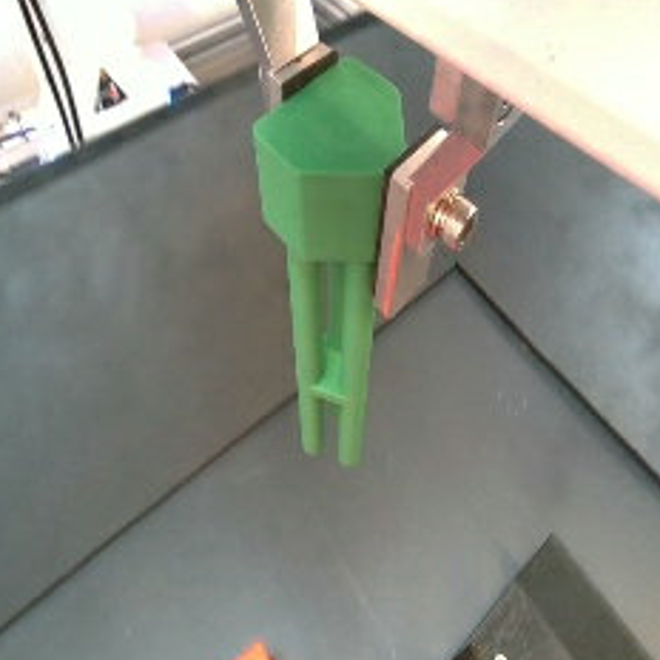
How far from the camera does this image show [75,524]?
0.344 metres

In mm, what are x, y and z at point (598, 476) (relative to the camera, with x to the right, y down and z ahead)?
(235, 96, 393)

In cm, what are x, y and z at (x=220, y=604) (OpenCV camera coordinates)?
(-8.5, 15.9, 34.1)

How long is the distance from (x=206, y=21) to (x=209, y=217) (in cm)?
57.0

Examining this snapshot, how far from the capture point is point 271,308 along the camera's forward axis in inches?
15.86

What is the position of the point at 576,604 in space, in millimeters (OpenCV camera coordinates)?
(176, 147, 320)

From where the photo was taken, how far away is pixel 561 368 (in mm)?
432

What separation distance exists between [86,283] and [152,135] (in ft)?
0.334

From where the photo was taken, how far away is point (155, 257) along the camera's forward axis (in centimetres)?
35.6

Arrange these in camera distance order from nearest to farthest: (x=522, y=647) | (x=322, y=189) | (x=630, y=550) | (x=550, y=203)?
(x=322, y=189) < (x=522, y=647) < (x=630, y=550) < (x=550, y=203)

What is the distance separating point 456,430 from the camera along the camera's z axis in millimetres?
411

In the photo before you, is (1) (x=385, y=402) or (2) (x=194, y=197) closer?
(2) (x=194, y=197)

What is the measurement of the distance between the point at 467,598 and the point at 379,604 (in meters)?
0.068

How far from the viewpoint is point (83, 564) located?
0.353m

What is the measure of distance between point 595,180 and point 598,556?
252 millimetres

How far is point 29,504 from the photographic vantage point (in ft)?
1.080

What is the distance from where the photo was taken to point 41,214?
31.9 cm

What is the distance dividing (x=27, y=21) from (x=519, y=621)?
548 millimetres

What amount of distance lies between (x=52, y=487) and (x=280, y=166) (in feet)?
1.030

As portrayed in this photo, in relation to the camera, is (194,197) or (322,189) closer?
(322,189)

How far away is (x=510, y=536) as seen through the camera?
36.9 centimetres

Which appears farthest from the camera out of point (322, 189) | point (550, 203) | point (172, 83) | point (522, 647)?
point (172, 83)

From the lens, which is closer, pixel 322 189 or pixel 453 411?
pixel 322 189
